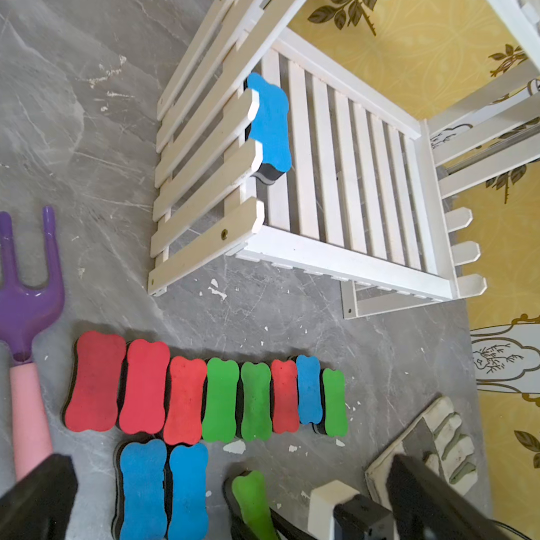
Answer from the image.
The off-center distance of the fork at (x=4, y=294) from the gripper centerline is 168 mm left.
The fork at (x=4, y=294) sits 255 mm from the camera.
